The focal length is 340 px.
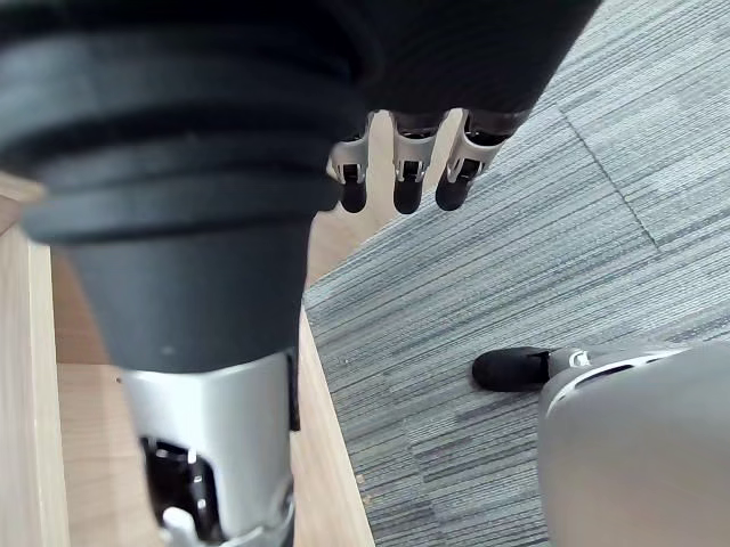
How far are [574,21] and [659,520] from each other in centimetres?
17.6

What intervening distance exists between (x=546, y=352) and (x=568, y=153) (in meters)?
0.363

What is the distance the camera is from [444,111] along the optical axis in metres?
0.081

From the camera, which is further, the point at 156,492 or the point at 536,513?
the point at 536,513

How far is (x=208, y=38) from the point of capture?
0.130ft

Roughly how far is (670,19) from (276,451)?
0.953 meters

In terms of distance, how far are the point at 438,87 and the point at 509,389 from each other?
0.567 meters

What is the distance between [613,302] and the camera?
1.752ft

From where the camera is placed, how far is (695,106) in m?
0.550

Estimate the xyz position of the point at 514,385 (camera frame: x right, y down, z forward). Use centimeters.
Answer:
(25.1, 15.4, 54.1)

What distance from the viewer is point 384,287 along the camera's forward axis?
0.697 metres

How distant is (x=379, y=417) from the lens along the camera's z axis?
2.098 feet

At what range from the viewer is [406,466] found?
60.0cm

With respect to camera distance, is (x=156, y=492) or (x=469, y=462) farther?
(x=469, y=462)

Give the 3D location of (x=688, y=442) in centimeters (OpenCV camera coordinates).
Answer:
(13.0, 6.0, 13.1)

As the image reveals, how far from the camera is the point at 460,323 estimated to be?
2.036ft

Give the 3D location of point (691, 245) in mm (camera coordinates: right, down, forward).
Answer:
(507, -64, 510)

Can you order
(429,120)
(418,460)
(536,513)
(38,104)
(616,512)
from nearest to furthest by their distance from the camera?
(38,104) < (429,120) < (616,512) < (536,513) < (418,460)

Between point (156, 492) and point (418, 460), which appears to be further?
point (418, 460)

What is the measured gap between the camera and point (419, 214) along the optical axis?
2.307ft

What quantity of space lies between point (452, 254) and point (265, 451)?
2.093ft

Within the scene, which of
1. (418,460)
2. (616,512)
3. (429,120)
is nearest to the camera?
(429,120)

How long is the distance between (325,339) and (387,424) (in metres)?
0.209
